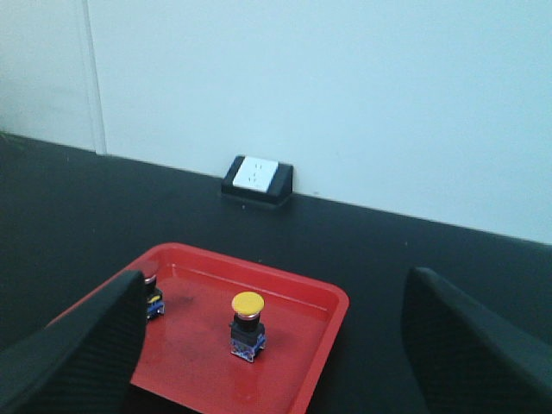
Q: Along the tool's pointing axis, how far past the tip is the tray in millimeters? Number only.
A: 303
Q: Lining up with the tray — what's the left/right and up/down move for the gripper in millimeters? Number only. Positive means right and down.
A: (-103, 305)
